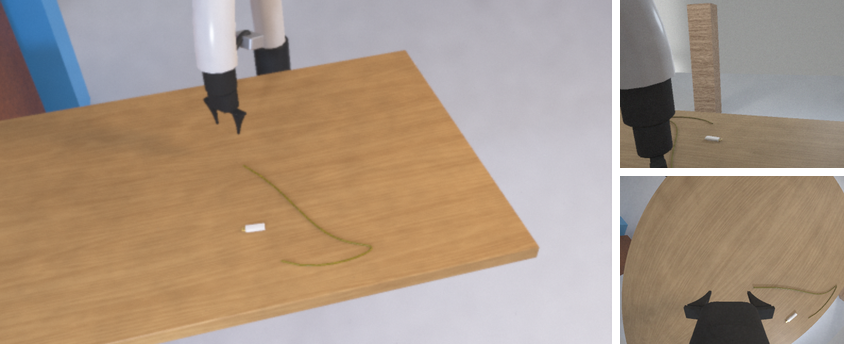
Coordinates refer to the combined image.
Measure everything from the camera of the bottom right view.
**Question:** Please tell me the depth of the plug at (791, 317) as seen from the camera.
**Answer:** Roughly 24.3 centimetres.

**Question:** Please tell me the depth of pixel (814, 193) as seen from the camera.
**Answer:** Roughly 17.2 centimetres.

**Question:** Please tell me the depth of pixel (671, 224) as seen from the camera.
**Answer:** Roughly 18.2 centimetres.

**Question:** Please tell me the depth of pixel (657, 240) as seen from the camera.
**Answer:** Roughly 18.6 centimetres.

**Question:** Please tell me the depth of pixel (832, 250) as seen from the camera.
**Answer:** Roughly 20.8 centimetres.

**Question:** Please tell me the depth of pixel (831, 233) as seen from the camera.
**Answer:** Roughly 19.6 centimetres.

